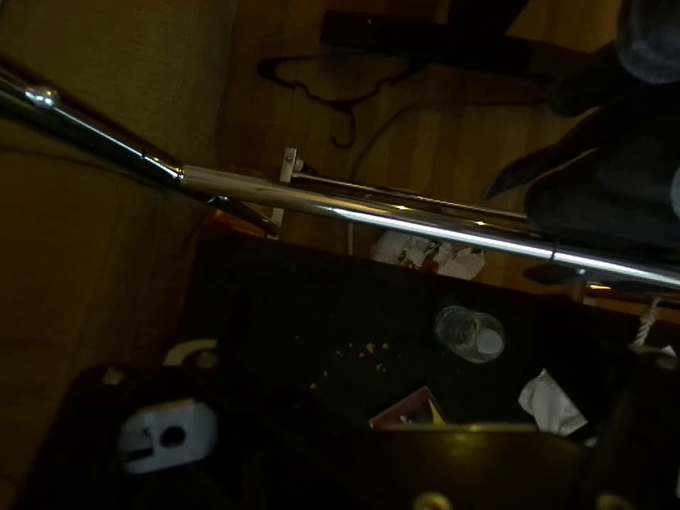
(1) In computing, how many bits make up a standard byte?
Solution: Eight bits
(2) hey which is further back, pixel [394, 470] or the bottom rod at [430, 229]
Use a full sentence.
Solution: Comparing the bottom rod at [430, 229] and pixel [394, 470], the more distant object is the bottom rod at [430, 229].
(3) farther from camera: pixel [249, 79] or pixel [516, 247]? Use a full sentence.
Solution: Of pixel [249, 79] and pixel [516, 247], the camera is farther from pixel [249, 79].
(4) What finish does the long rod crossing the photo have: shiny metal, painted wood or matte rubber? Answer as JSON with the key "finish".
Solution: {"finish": "shiny metal"}
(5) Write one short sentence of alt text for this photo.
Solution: A shiny metal rod crosses a dim, cluttered scene with a wooden floor and a dark surface strewn with litter.
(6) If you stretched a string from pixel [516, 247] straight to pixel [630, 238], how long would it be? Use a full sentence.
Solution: In the real scene, pixel [516, 247] and pixel [630, 238] are separated by 13.2 centimeters, point to point.
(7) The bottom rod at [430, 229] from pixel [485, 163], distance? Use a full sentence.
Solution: A string stretched from the bottom rod at [430, 229] to pixel [485, 163] would measure 100.2 centimeters.
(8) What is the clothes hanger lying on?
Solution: The wooden floor
